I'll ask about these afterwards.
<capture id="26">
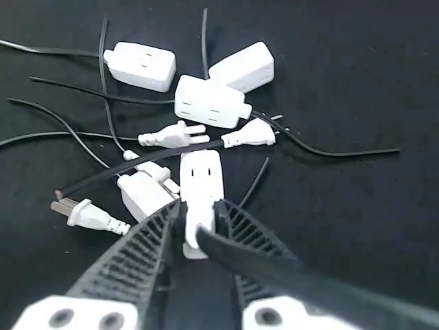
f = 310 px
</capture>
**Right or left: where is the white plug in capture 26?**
left

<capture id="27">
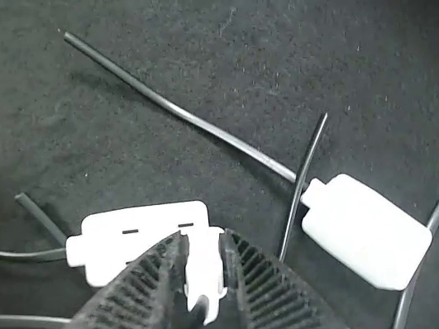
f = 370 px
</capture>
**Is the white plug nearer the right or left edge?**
right

